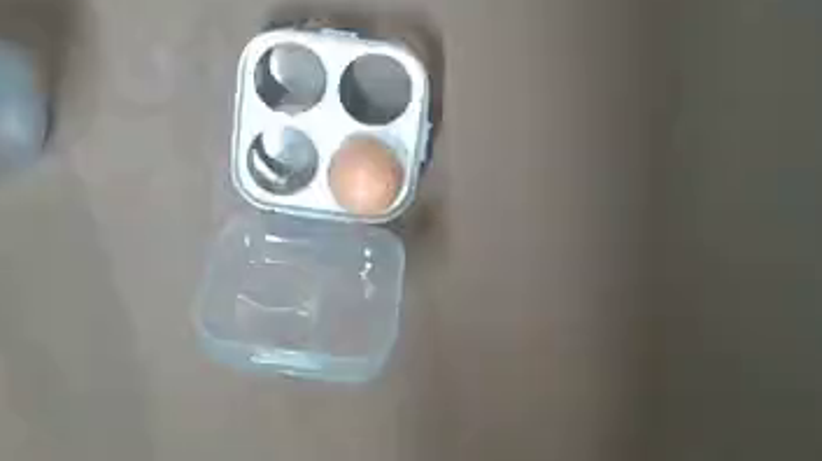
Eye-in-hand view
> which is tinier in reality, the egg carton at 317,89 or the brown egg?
The brown egg
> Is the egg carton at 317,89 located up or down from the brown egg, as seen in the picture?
Up
